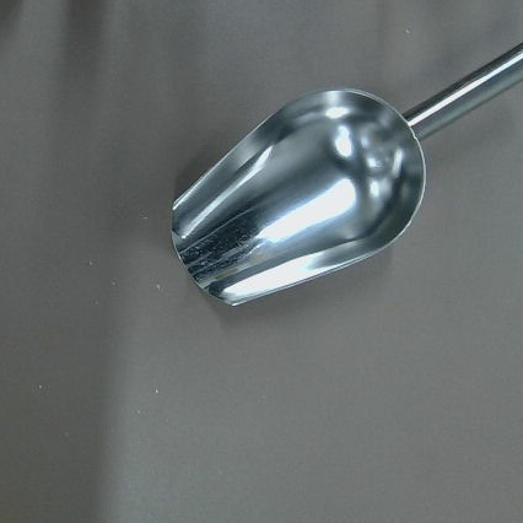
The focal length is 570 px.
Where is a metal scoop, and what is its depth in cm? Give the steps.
Location: (319, 188)
Opposite edges: (342, 89), (409, 222)
Size in the image = sqrt((409 - 342)^2 + (222 - 89)^2) = 149 px
Physical size ≈ 8.2 cm
Depth = focal length * physical size / size in the image = 570 * 8.2 / 149 = 31.4 cm
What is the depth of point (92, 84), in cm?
35.3
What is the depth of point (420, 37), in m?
0.358
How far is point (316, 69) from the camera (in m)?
0.356
